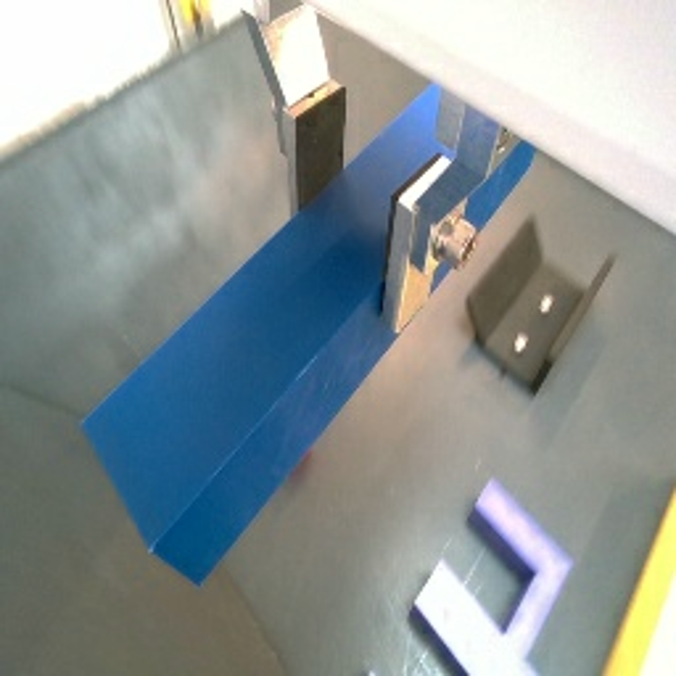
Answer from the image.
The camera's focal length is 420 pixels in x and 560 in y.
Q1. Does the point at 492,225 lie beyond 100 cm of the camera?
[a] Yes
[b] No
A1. b

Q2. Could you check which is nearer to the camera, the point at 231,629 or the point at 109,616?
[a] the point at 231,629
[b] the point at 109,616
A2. b

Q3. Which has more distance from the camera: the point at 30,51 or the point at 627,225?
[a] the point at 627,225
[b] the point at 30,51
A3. b

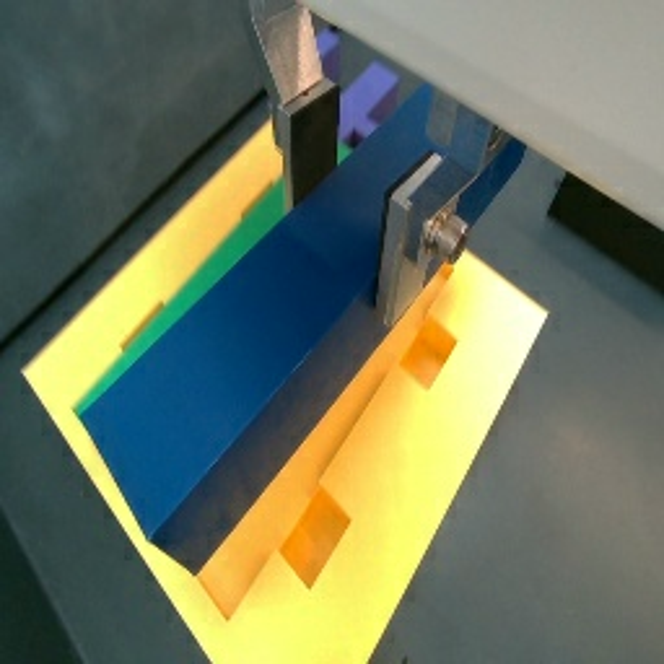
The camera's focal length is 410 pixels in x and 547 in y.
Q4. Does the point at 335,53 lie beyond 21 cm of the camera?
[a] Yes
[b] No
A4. a

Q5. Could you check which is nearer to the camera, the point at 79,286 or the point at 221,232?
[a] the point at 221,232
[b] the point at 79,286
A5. a

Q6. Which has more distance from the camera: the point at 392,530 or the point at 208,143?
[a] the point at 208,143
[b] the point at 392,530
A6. a

